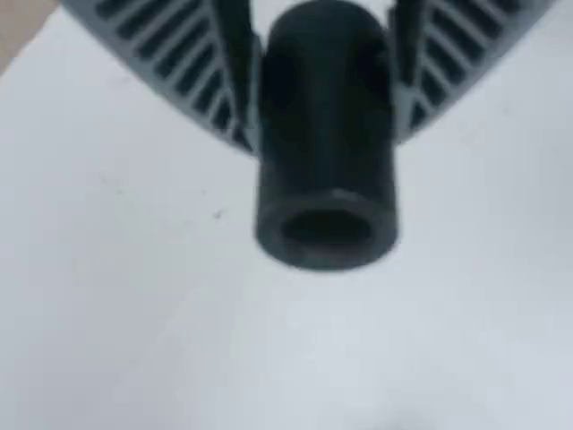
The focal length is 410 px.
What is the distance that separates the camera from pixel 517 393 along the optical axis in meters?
0.306

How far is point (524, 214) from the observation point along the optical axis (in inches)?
12.02

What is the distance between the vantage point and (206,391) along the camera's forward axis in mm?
249

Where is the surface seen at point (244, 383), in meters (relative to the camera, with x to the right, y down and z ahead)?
(-0.023, 0.109, 0.255)

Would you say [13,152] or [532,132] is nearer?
[13,152]

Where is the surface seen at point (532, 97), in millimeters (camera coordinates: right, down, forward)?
(188, -83, 305)

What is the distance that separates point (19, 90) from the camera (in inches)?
8.67

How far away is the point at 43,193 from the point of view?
0.224 m

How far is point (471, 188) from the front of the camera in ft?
0.964

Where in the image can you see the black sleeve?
[327,206]

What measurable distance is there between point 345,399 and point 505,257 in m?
0.156

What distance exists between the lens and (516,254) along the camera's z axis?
0.998ft

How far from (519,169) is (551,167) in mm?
30

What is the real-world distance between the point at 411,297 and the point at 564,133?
0.582 ft

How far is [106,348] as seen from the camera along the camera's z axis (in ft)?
0.770

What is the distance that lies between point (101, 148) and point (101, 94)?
3.0 centimetres
